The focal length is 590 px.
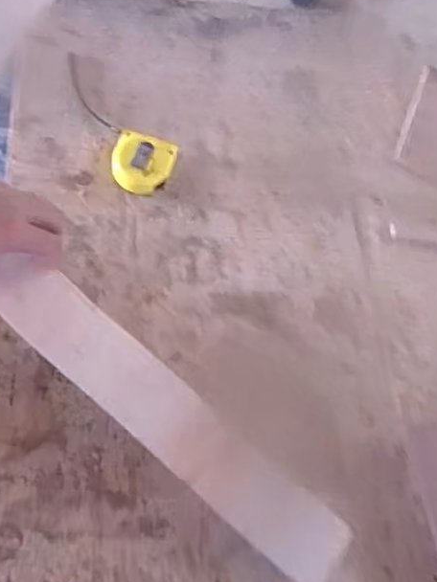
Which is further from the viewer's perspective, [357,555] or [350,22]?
[350,22]

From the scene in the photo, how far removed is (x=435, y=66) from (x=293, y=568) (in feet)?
1.980

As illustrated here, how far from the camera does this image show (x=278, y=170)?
696 millimetres

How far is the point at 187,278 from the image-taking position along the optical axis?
2.099 feet

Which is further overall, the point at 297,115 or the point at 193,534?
the point at 297,115

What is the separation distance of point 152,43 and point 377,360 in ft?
1.471

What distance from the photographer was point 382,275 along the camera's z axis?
0.677 meters

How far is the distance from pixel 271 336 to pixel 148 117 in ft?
0.922

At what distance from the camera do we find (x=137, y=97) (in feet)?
2.214

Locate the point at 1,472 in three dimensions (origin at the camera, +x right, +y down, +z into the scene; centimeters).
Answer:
(-19.7, 15.7, 55.9)

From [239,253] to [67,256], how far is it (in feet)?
0.607

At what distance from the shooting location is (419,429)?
1.964 feet

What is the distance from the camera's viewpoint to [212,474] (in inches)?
21.43

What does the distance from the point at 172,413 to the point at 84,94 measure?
36.7 cm

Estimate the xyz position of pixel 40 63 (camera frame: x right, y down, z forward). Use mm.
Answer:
(-211, -270, 649)

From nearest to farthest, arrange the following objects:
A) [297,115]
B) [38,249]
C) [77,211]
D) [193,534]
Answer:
[38,249] < [193,534] < [77,211] < [297,115]

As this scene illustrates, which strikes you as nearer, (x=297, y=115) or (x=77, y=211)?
(x=77, y=211)

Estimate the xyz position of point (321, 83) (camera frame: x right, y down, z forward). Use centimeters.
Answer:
(13.1, -26.6, 73.8)

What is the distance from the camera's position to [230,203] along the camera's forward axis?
0.672m

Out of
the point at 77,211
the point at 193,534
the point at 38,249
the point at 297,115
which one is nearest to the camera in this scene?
the point at 38,249

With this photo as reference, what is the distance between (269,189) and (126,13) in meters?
0.299

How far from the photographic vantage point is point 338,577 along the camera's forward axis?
58.4 cm

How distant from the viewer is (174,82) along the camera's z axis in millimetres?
693
